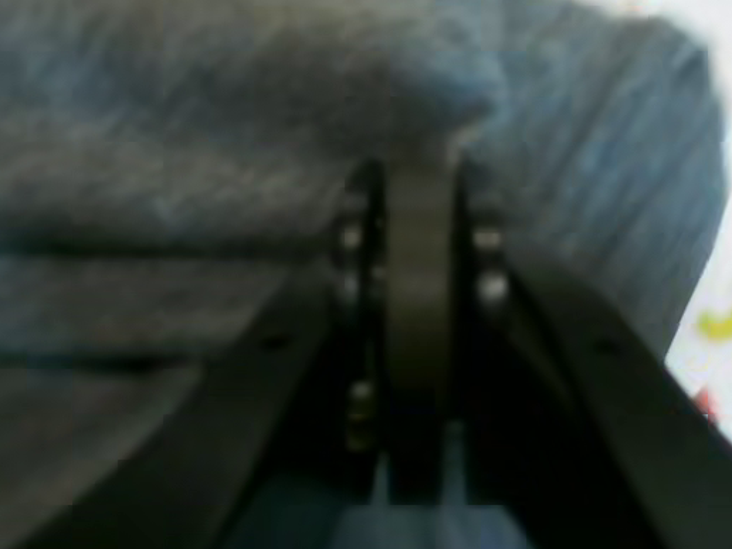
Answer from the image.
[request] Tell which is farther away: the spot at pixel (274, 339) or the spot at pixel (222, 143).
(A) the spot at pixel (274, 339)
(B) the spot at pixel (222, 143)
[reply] B
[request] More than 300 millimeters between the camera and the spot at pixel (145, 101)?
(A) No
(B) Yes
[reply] A
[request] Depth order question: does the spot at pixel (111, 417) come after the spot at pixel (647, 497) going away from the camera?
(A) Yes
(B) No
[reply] A
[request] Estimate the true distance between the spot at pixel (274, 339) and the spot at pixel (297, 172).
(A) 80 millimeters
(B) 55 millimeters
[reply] B
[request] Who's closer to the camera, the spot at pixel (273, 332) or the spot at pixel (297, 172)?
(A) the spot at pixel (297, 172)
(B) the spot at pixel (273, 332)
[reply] B
